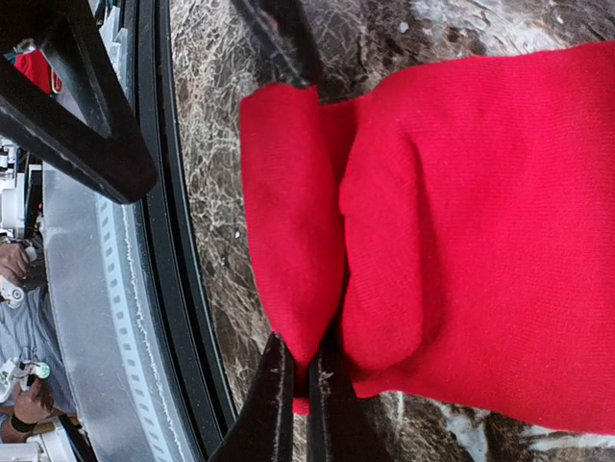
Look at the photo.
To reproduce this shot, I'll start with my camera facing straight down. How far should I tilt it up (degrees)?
38 deg
